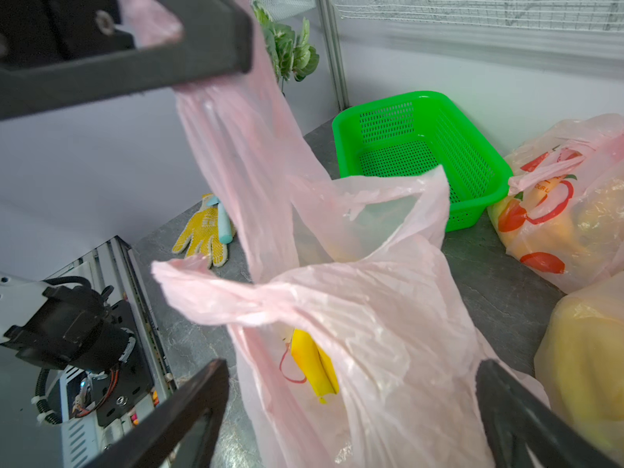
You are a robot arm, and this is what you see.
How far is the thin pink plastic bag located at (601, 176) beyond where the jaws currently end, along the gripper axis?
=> Around 25.8 centimeters forward.
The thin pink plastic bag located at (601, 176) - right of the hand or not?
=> Yes.
